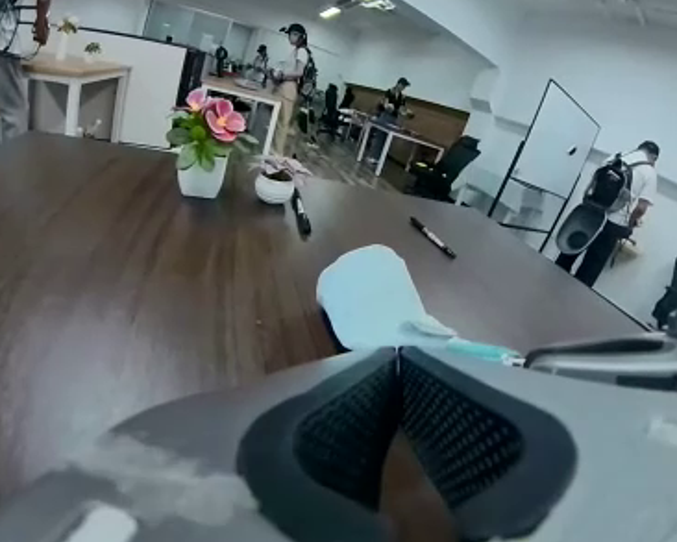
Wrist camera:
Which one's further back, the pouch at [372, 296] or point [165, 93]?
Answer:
Point [165, 93] is the more distant one.
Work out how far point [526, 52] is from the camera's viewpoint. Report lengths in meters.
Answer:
Estimated at 2.21 metres.
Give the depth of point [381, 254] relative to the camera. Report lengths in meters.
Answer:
Close to 0.27 metres.
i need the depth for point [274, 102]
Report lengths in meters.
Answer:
2.28 metres or so.
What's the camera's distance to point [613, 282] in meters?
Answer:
It's about 1.96 metres away.
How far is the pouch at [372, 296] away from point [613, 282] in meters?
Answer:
They're about 3.10 metres apart.
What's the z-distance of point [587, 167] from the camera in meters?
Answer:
2.00 metres or so.
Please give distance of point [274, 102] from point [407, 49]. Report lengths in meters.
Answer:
I get 3.34 metres.
